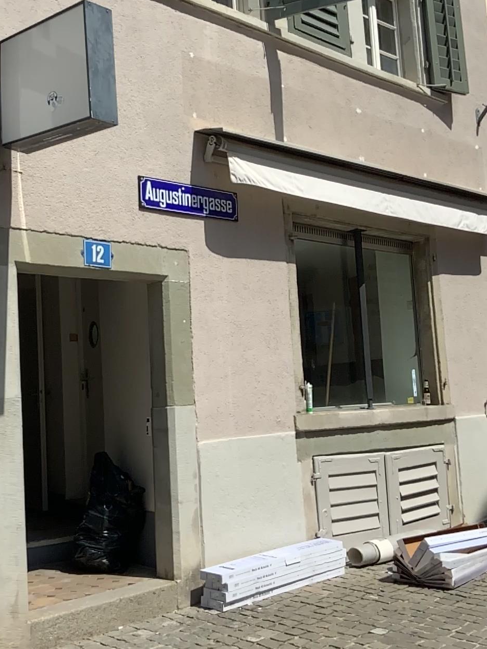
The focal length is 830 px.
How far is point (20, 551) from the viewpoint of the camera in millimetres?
4406

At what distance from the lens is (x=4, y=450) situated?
4.37 meters

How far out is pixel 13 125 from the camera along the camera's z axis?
4176 mm

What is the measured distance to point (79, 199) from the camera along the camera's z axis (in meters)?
4.94

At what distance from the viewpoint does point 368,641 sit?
14.3 ft
